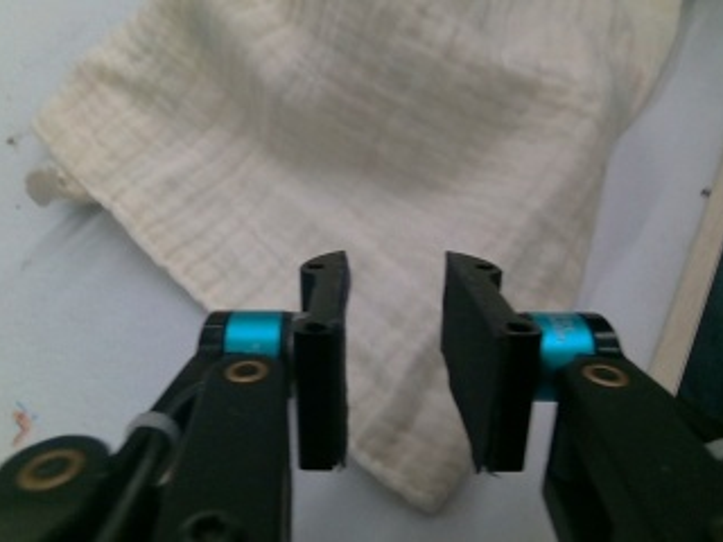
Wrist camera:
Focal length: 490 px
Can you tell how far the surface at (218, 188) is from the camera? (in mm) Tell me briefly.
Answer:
The surface at (218, 188) appears at a camera distance of 171 millimetres.
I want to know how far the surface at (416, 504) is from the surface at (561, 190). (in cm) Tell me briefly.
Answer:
The surface at (416, 504) and the surface at (561, 190) sit about 9 centimetres from each other.
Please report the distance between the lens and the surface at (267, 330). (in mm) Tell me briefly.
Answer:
Looking through the camera, the surface at (267, 330) is about 78 millimetres away.
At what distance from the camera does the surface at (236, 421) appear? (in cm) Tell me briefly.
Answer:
Seen from the camera, the surface at (236, 421) lies at a depth of 6 centimetres.
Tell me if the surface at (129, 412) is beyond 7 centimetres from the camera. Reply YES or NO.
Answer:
YES
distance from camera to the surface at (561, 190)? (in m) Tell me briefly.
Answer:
Along the camera's viewing axis, the surface at (561, 190) is 0.14 metres out.
